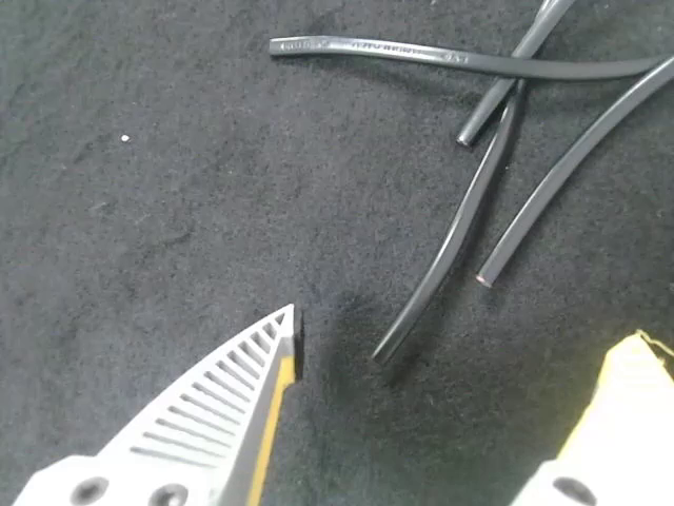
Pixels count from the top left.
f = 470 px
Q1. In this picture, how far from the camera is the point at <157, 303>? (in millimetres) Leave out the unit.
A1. 160

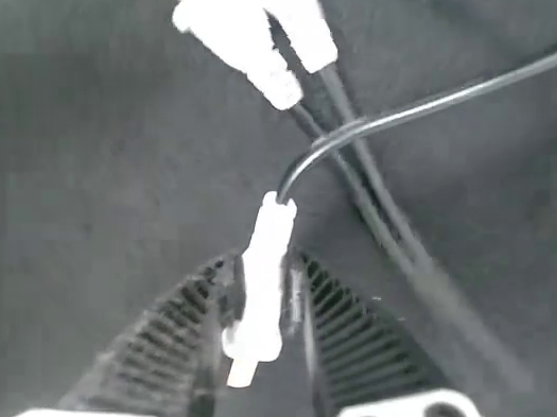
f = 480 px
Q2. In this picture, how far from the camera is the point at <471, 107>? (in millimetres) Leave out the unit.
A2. 139

